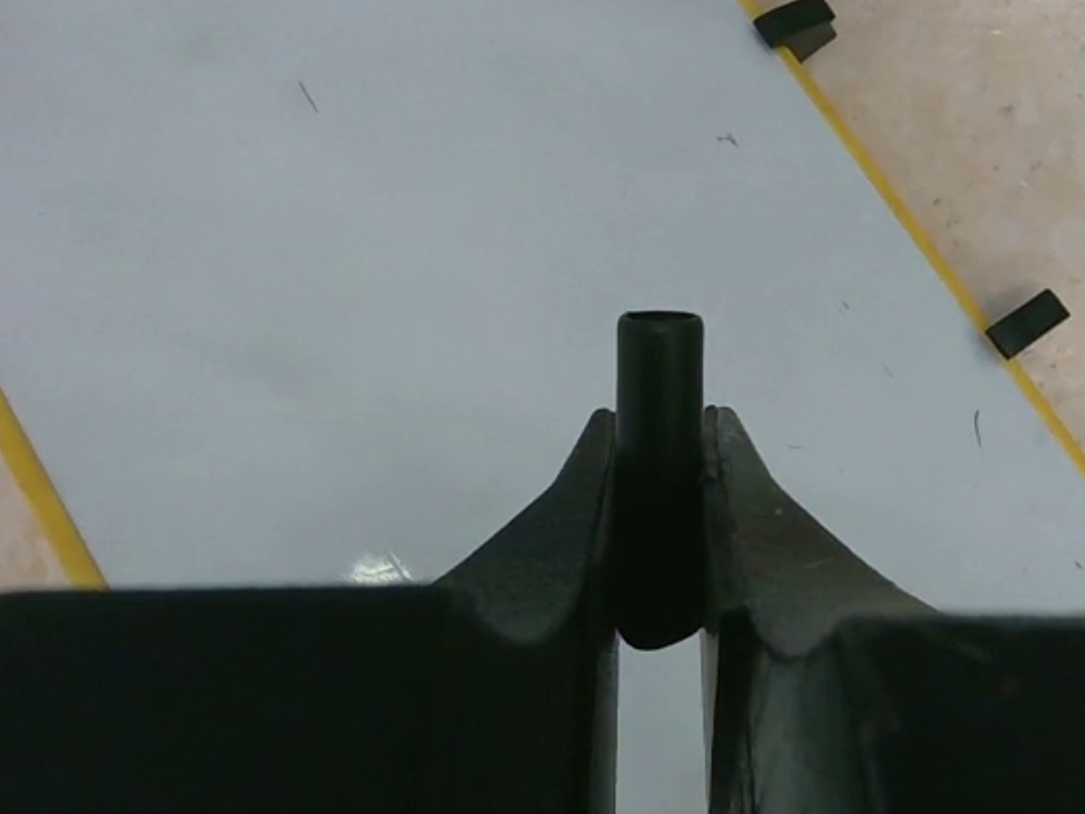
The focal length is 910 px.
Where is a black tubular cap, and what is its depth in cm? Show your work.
Location: (660, 360)
Endpoints: (657, 312), (657, 648)
Apparent size = 648 - 312 = 336 px
True size ~ 4.5 cm
Distance = focal length * true size / apparent size = 910 * 4.5 / 336 = 12.2 cm
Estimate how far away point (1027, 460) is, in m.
0.31
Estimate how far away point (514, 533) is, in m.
0.09
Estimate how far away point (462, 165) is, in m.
0.28
